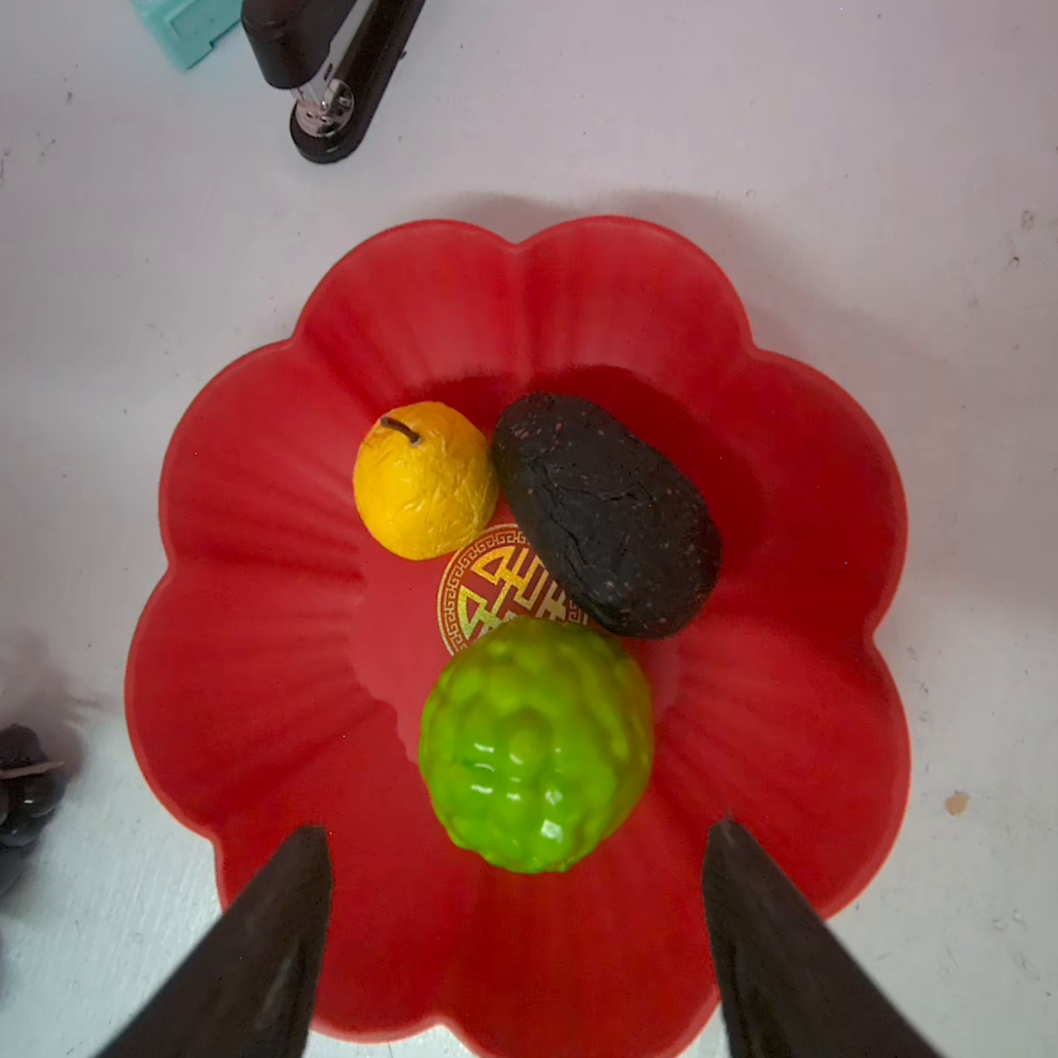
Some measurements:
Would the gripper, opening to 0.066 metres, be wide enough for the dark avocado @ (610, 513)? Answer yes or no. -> yes
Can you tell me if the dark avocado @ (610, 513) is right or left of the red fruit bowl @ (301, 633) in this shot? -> right
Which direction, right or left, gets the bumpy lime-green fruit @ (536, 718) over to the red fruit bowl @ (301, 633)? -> left
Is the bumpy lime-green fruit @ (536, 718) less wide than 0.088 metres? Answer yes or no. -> yes
